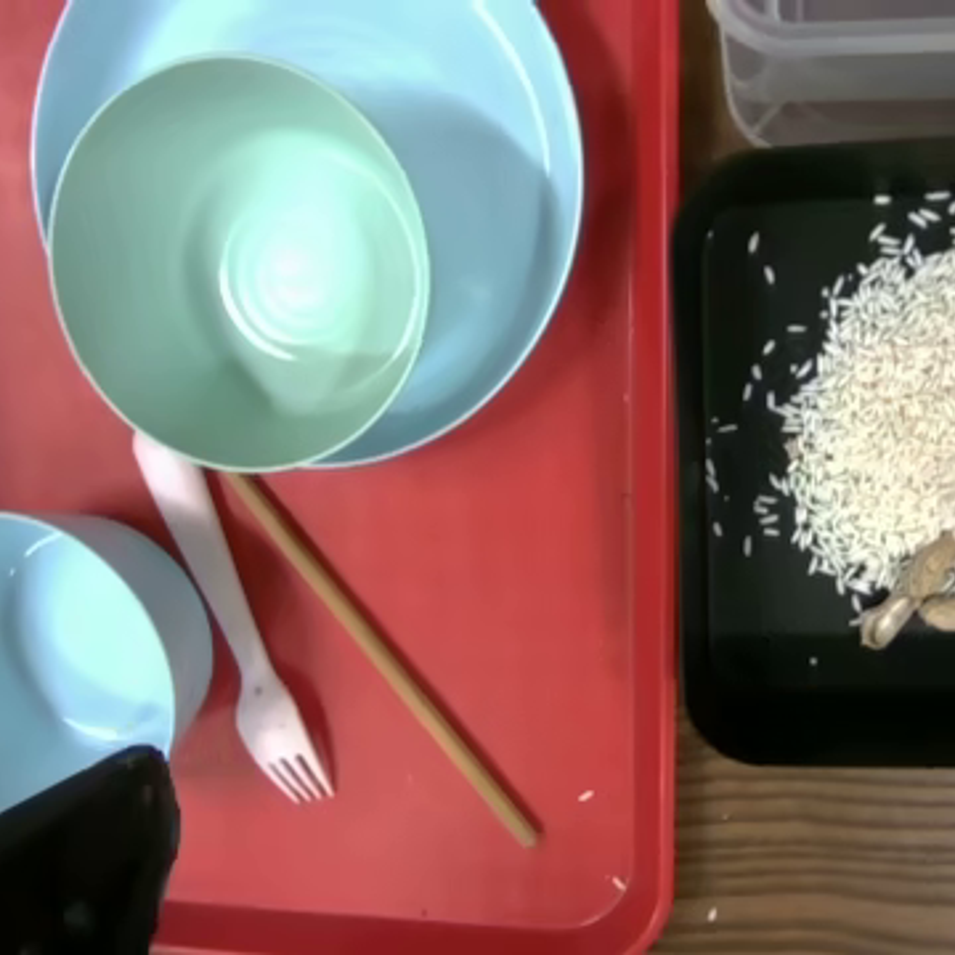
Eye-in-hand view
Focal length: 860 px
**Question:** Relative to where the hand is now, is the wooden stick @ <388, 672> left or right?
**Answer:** left

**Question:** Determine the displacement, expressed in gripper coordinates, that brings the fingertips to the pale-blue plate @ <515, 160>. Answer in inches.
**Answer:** 0.9 inches to the left, then 1.9 inches up, then 8.8 inches forward

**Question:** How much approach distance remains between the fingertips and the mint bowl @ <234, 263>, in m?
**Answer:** 0.230 metres

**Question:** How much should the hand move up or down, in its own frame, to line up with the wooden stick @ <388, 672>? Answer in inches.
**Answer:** 5.1 inches down

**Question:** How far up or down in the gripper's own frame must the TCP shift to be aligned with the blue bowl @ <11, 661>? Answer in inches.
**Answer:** 5.4 inches down

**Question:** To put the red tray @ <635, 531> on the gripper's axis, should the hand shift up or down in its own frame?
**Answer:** down

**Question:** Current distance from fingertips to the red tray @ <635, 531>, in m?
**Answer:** 0.210 metres

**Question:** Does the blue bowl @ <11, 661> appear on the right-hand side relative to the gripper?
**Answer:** no

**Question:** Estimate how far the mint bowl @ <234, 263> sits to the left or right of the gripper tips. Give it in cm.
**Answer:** 12.4 centimetres to the left

